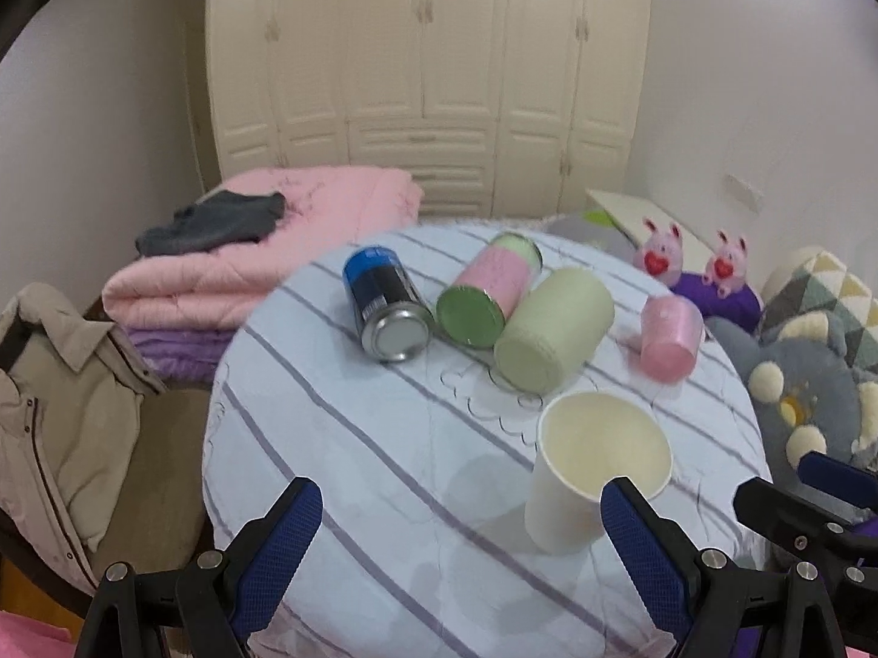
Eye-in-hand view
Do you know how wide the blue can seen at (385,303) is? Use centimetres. Something like 5.8 centimetres.
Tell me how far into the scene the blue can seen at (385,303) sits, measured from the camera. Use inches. About 11.6 inches.
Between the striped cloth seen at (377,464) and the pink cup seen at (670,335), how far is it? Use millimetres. About 270 millimetres, straight-line.
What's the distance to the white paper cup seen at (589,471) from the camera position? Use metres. The camera is 0.200 metres from the white paper cup seen at (589,471).
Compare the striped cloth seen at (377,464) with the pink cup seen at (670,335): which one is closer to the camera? It looks like the striped cloth is nearer.
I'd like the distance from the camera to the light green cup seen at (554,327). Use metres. 0.279 metres, roughly.
